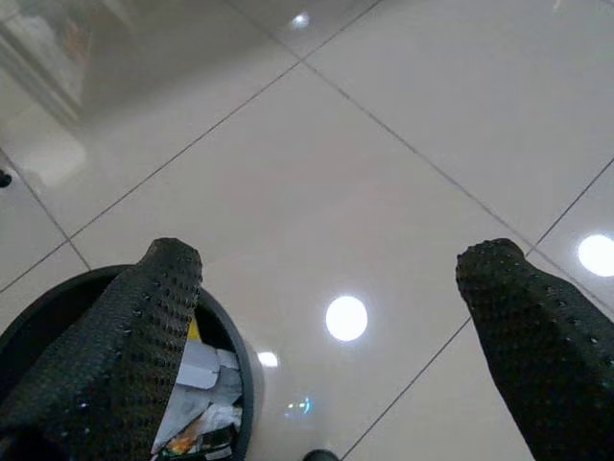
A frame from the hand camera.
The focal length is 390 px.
Less than 1000 mm from the camera: is that where the spot at pixel (130, 175) is? Return a boolean.
Answer:
true
The spot at pixel (68, 102) is it farther from camera than the spot at pixel (216, 247)? Return a boolean.
Answer:
true
How much extra depth does the spot at pixel (100, 31) have over the spot at pixel (545, 218)? (Unit: mm) No need to be exact.
Answer:
186 mm
What's the camera's distance to the spot at pixel (99, 216)? (Unit: mm) No need to be exact.
Answer:
656 mm
Tell me how far into the scene the spot at pixel (243, 82) sits, measured from the camera. (Unit: mm) No need to be exact.
Answer:
740 mm
Estimate how far the spot at pixel (100, 31) lies from the spot at pixel (545, 218) in the physical scene. (Unit: mm) No need to be exact.
Answer:
924 mm
